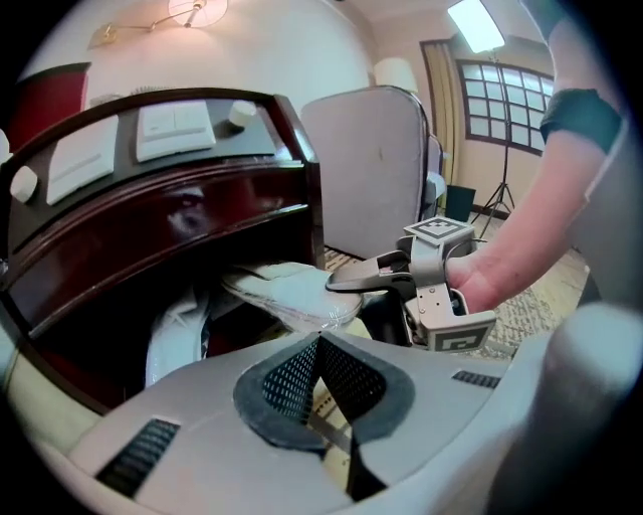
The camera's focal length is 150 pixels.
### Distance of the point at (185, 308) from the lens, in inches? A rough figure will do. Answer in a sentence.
From the viewpoint of this photo, the point at (185, 308) is 8 in away.

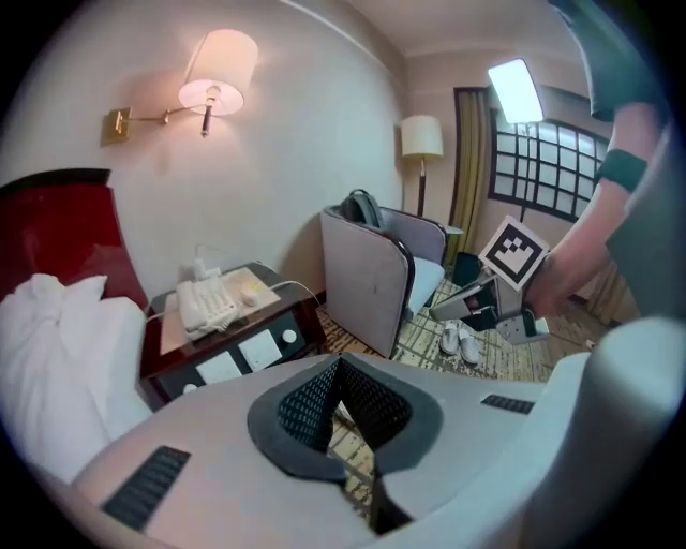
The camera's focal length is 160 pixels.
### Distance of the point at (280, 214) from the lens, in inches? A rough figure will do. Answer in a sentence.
From the viewpoint of this photo, the point at (280, 214) is 32 in away.

